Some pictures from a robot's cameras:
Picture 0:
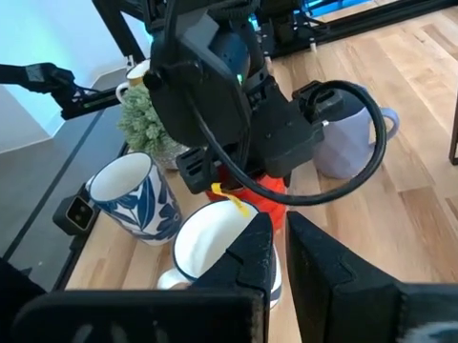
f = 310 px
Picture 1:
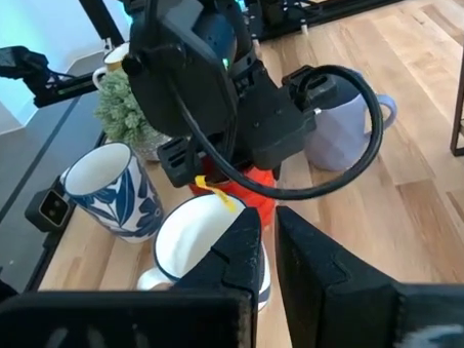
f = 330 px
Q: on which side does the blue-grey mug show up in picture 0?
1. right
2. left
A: 2
